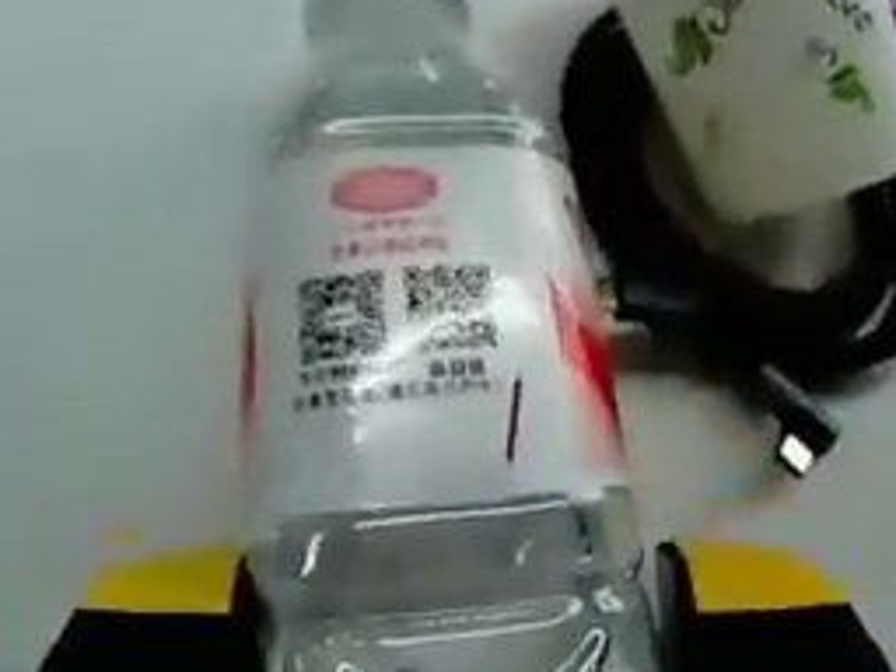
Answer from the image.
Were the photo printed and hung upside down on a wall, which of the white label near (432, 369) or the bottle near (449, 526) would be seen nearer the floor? the white label
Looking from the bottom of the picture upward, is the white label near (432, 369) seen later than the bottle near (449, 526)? yes
